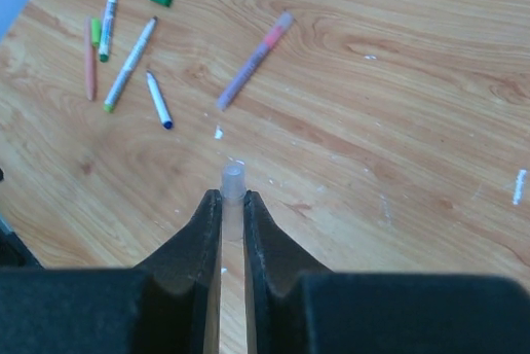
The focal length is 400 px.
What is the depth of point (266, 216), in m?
0.116
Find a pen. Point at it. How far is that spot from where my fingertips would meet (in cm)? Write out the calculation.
Where the fingertips would meet: at (220, 199), depth ≈ 14.9 cm
Pen: at (134, 57), depth ≈ 48.5 cm
Ahead = object depth - fingertip depth = 48.5 - 14.9 = 33.6 cm
Right of the fingertips ≈ -11.9 cm
Down from the fingertips ≈ -12.8 cm
Straight-line distance = sqrt(ahead^2 + right^2 + down^2) = sqrt(33.6^2 + (-11.9)^2 + (-12.8)^2) = 37.9 cm
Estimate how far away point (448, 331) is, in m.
0.031
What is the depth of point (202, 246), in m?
0.093
